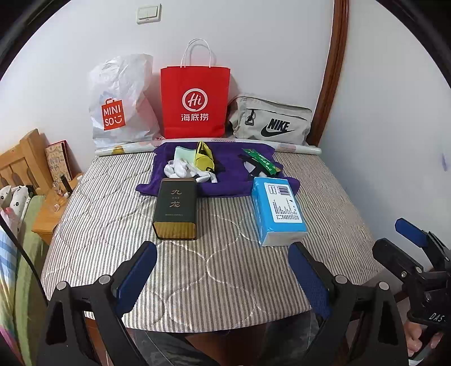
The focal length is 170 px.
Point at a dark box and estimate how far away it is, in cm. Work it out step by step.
Position in the image: (174, 216)
Opposite edges: (155, 208), (196, 209)
Size in the image = sqrt((196 - 155)**2 + (209 - 208)**2) = 41 px
True size ~ 7.8 cm
Distance = focal length * true size / size in the image = 170 * 7.8 / 41 = 32.3 cm
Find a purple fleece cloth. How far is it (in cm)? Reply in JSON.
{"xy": [232, 183], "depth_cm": 41.4}
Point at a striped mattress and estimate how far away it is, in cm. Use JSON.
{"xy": [218, 281], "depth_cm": 28.4}
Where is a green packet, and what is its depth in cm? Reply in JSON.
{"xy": [256, 155], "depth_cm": 49.8}
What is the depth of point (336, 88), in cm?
57.6
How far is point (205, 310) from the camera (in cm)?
24.3
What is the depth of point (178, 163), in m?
0.411
